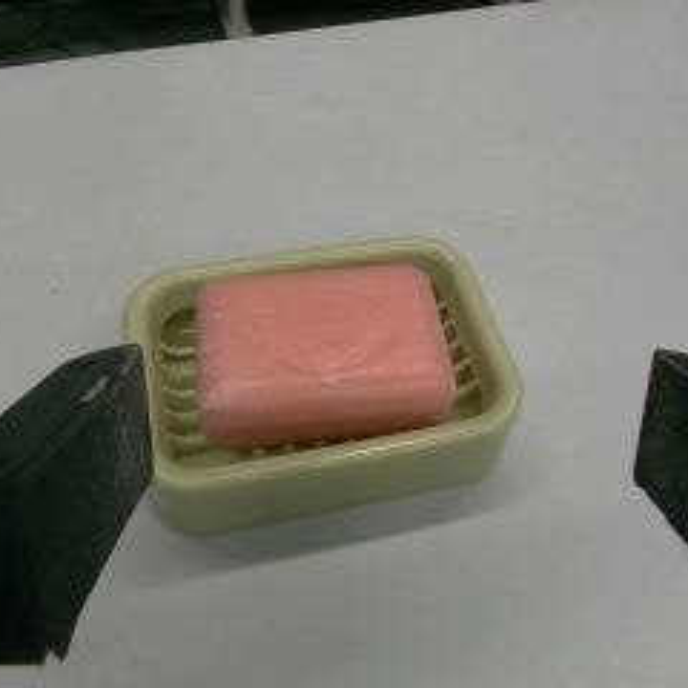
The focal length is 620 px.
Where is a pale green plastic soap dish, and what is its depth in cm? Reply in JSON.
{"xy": [225, 491], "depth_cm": 17.8}
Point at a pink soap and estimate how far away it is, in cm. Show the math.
Pixel: (322, 342)
Edge pixels: (198, 365), (447, 346)
Size in pixels = sqrt((447 - 198)^2 + (365 - 346)^2) = 250 px
True size: about 7.4 cm
Depth = focal length * true size / size in pixels = 620 * 7.4 / 250 = 18.4 cm
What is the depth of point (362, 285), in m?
0.198
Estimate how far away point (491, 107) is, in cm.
33.1
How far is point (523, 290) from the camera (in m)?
0.260
